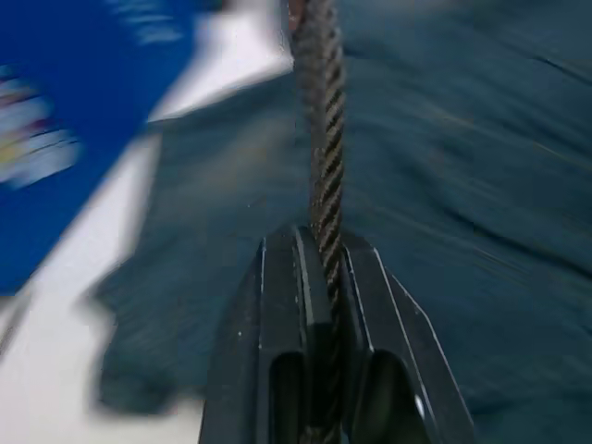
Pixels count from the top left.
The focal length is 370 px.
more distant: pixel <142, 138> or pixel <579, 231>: Pixel <142, 138>
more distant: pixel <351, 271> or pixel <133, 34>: Pixel <133, 34>
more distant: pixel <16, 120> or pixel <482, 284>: Pixel <16, 120>
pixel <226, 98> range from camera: 350 millimetres
